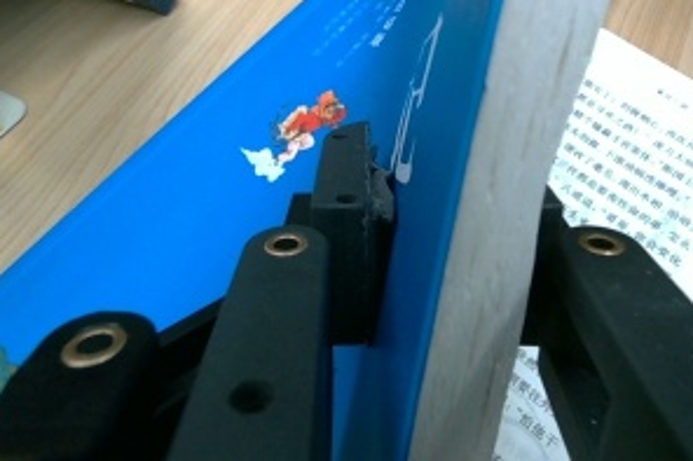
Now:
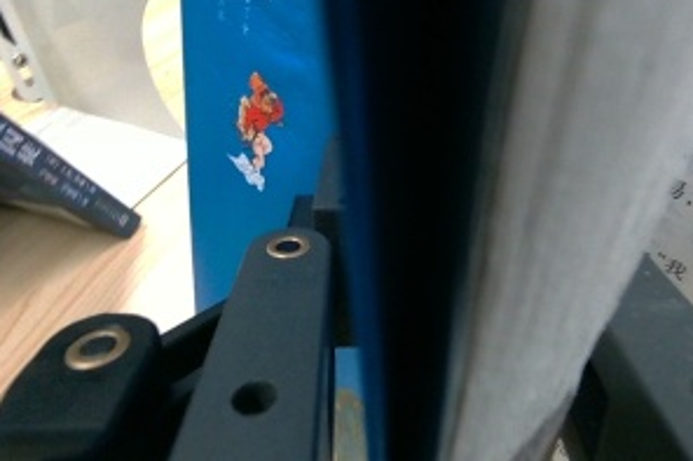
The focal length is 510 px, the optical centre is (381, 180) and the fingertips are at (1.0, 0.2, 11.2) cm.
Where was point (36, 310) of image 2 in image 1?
[81, 76]
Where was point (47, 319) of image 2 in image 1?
[90, 86]
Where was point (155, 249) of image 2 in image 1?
[192, 23]
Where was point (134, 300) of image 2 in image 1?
[170, 70]
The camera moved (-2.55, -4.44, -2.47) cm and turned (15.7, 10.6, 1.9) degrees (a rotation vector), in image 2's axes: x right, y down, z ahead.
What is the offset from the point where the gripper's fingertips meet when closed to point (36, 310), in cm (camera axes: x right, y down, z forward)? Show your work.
In image 1: (81, 76)
Lens distortion: small
Corrected for the turn = (81, 76) rotated by (-15.7, -10.6, -1.9) degrees = (-58, 226)
Disparity in x = -58 - 36 = -94 px
Pixels from centre = -58 - 381 = -439 px
Depth = (focal length * move right - pixels from centre * move ahead) / disparity = (510 * (-2.55) - (-439) * (-2.47)) / (-94) = (-1300.5 - 1084.33) / (-94) = -2384.83 / (-94) = 25.4 cm
Right of the camera ≈ -17.4 cm
Down from the camera ≈ 6.5 cm
Offset = (right, down, depth) - fingertips = (-17.4, 6.5, 25.4) - (1.0, 0.2, 11.2) = (-18.4, 6.3, 14.2) cm
If I closed now, would that point be between the fingertips? no
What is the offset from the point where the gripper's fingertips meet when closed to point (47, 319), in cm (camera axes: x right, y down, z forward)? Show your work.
In image 1: (90, 86)
Lens distortion: small
Corrected for the turn = (90, 86) rotated by (-15.7, -10.6, -1.9) degrees = (-48, 237)
Disparity in x = -48 - 47 = -95 px
Pixels from centre = -48 - 381 = -429 px
Depth = (focal length * move right - pixels from centre * move ahead) / disparity = (510 * (-2.55) - (-429) * (-2.47)) / (-95) = (-1300.5 - 1059.63) / (-95) = -2360.13 / (-95) = 24.8 cm
Right of the camera ≈ -16.4 cm
Down from the camera ≈ 6.8 cm
Offset = (right, down, depth) - fingertips = (-16.4, 6.8, 24.8) - (1.0, 0.2, 11.2) = (-17.4, 6.6, 13.6) cm
If I closed now, would that point be between the fingertips? no
